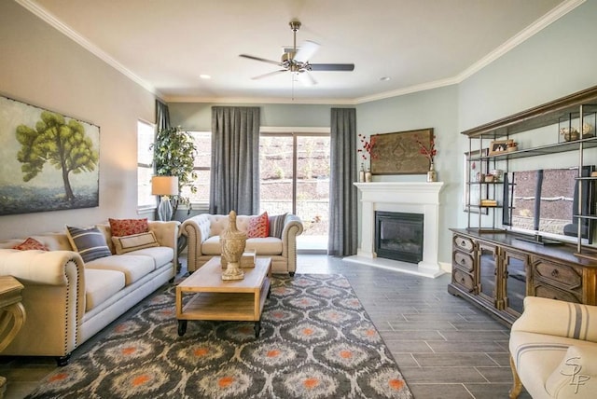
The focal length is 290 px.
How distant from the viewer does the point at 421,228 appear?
4.81 meters

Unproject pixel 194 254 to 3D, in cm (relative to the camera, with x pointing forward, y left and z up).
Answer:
(422, 151, -81)

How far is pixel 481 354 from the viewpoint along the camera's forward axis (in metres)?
2.26

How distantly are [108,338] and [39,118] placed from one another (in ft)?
7.23

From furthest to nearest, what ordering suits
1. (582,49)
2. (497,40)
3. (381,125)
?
(381,125), (497,40), (582,49)

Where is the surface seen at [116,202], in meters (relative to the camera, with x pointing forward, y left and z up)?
(4.10, 2.58, -0.05)

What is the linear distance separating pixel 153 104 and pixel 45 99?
224 cm

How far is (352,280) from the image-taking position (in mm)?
4078

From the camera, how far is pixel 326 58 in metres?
3.79

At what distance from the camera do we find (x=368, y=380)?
191 centimetres

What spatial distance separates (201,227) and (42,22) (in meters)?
2.83

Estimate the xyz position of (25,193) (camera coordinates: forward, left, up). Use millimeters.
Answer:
(2717, 2553, 57)

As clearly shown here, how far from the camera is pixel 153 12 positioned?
280cm

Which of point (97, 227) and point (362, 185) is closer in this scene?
point (97, 227)

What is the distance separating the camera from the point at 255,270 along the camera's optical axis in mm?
2949

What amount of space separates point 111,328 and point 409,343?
260 cm

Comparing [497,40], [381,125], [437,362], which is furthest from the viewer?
[381,125]

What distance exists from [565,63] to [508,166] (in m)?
1.09

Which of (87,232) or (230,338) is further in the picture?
(87,232)

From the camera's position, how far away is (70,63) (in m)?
3.21

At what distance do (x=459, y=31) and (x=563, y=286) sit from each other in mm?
2643

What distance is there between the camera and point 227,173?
213 inches
